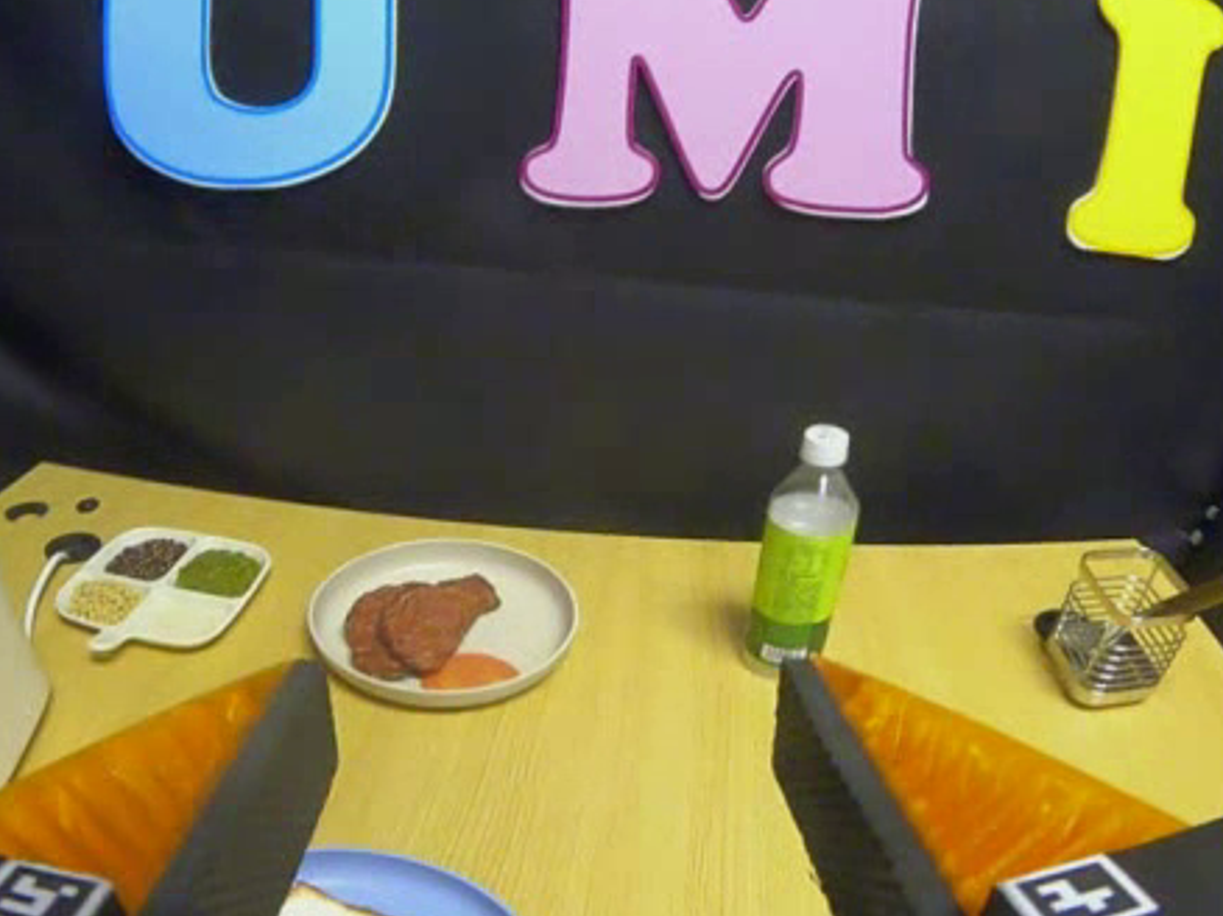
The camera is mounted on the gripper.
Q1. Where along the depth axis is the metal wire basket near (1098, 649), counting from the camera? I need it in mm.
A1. 547

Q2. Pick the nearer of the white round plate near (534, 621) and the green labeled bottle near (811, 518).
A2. green labeled bottle

